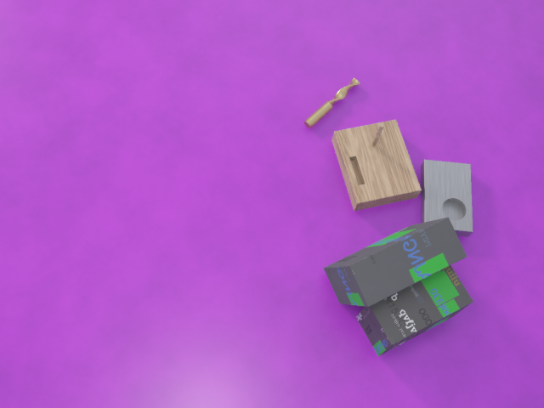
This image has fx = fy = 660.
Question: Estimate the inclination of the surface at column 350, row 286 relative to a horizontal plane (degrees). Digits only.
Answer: 90

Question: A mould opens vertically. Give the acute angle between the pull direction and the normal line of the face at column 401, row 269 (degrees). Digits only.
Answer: 17

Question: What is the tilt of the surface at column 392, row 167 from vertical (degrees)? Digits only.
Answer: 90

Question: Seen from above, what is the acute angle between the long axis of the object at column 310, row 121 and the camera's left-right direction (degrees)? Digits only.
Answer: 46

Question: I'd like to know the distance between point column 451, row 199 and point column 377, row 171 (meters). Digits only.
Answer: 0.08

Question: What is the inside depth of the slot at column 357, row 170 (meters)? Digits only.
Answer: 0.01

